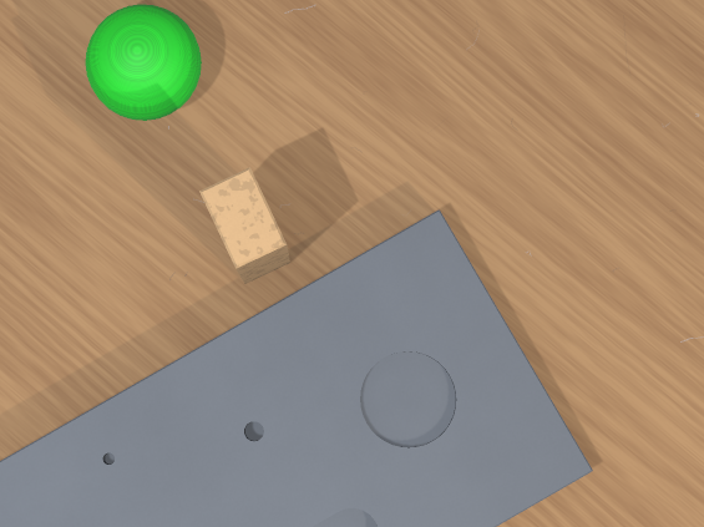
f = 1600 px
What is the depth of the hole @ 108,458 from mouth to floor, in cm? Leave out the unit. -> 0.6
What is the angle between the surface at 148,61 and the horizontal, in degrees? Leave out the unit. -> 16
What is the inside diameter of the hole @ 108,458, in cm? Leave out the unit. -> 0.4
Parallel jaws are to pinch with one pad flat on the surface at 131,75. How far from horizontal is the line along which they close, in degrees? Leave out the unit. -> 65
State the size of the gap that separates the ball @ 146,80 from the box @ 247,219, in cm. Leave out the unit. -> 3.6
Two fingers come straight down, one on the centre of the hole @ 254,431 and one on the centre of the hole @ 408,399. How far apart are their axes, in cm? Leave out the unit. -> 5.5
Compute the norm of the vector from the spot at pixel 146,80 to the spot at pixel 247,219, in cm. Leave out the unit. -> 6.9
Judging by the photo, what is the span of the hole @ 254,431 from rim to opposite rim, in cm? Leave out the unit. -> 0.7
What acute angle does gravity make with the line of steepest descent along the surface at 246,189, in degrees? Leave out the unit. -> 90
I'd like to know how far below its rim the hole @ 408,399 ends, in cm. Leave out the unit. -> 0.3
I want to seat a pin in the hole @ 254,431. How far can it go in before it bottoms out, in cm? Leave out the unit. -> 0.8
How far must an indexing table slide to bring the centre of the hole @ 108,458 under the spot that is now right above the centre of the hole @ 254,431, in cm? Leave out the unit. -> 5.2
